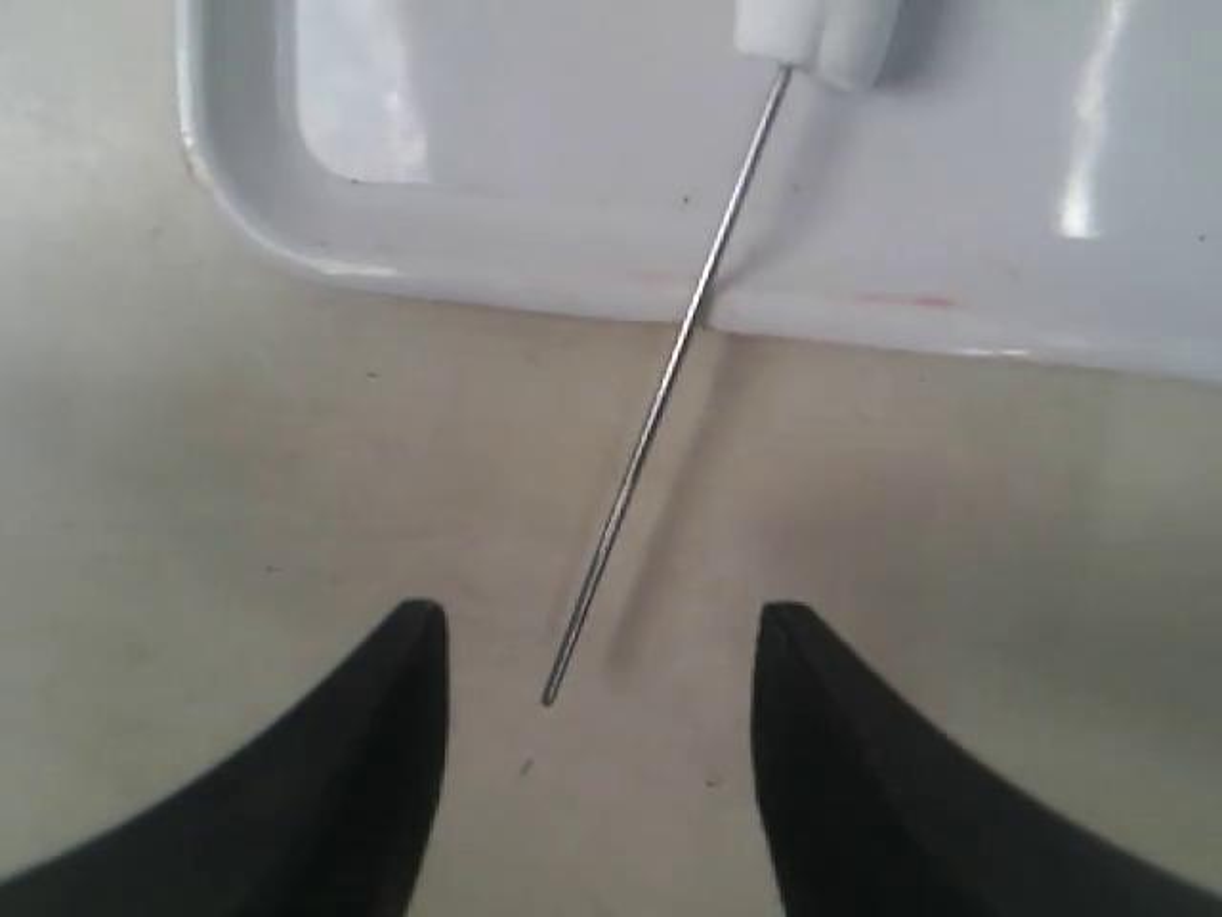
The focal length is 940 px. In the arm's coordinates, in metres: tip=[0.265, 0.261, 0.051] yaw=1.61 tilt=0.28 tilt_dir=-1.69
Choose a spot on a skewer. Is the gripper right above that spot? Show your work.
Skewer: at (646, 440)
Spot straight below the gripper: (691, 489)
Offset right in the image ~ -0.010 m
Offset up in the image ~ 0.008 m
Image right, in the arm's axes = (cos(yaw), sin(yaw)) = (cos(1.61), sin(1.61)) = (-0.039, 0.999)
Image up, in the arm's axes = (-sin(yaw), cos(yaw)) = (-0.999, -0.039)
Move = offset right * image right + offset up * image up = -0.010 * (-0.039, 0.999) + 0.008 * (-0.999, -0.039) = (-0.008, -0.010) m
New position = tip + move = (0.265, 0.261) + (-0.008, -0.010) = (0.257, 0.251) m
Length of the move = sqrt((-0.008)**2 + (-0.010)**2) = 0.013 m
Lined up (within 0.02 m)? 0.013 < 0.02, so yes
